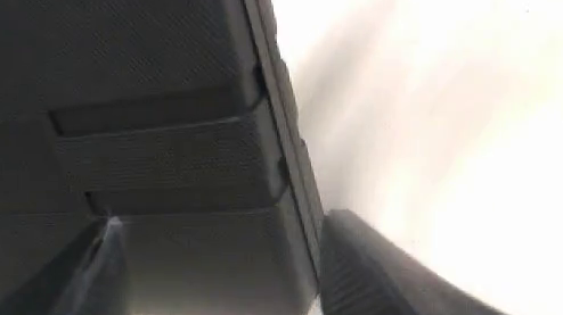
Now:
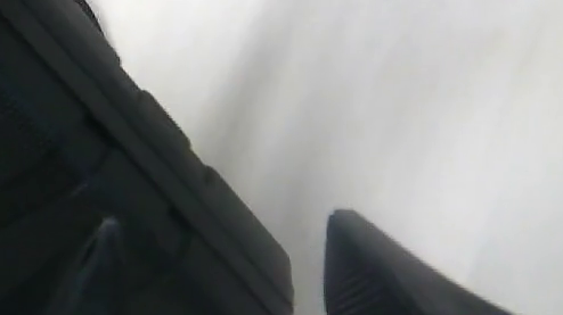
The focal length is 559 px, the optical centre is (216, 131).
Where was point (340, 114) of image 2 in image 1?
[395, 141]
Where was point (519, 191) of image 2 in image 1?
[555, 232]
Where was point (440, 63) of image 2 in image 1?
[494, 109]
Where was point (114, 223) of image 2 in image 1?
on the gripper
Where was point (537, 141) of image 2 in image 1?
out of view
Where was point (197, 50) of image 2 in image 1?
hidden
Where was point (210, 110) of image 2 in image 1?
hidden
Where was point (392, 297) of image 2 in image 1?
on the gripper
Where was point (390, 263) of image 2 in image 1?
on the gripper
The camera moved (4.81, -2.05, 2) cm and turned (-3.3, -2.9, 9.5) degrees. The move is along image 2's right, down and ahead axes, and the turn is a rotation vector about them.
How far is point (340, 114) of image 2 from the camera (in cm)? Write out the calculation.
Match in image 1: (395, 141)
Lens distortion: small
Corrected for the turn = (395, 141) rotated by (3.3, 2.9, -9.5) degrees = (424, 76)
Parallax in x = 424 - 340 = 84 px
Pixels from centre = 424 - 216 = 208 px
Depth = (focal length * move right - pixels from centre * move ahead) / parallax = (559 * 4.81 - 208 * 2) / 84 = (2688.79 - 416) / 84 = 2272.79 / 84 = 27.1 cm
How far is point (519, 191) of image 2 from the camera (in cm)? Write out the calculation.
Match in image 1: (555, 232)
Lens distortion: small
Corrected for the turn = (555, 232) rotated by (3.3, 2.9, -9.5) degrees = (603, 141)
Parallax in x = 603 - 519 = 84 px
Pixels from centre = 603 - 216 = 387 px
Depth = (focal length * move right - pixels from centre * move ahead) / parallax = (559 * 4.81 - 387 * 2) / 84 = (2688.79 - 774) / 84 = 1914.79 / 84 = 22.8 cm
